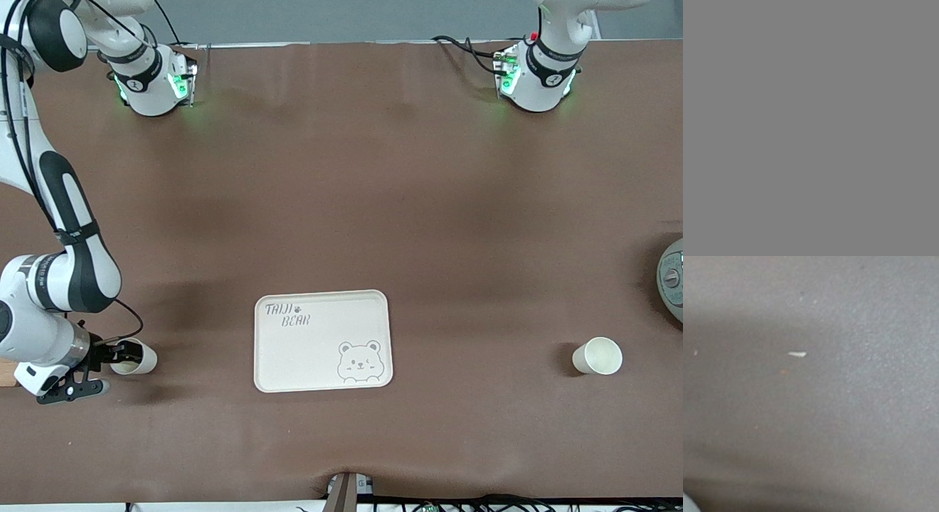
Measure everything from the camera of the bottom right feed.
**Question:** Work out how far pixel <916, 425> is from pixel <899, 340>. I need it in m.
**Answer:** Roughly 0.033m.

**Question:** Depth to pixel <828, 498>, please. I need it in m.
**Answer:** The camera is 0.196m from pixel <828, 498>.

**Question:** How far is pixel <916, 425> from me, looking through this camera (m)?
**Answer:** About 0.197m.

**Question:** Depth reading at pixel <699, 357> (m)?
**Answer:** About 0.189m from the camera.

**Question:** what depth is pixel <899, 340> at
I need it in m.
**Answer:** Roughly 0.195m.

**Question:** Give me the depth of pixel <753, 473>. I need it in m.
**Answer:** The camera is 0.193m from pixel <753, 473>.

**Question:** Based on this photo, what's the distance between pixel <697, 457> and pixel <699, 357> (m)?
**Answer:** About 0.039m, straight-line.

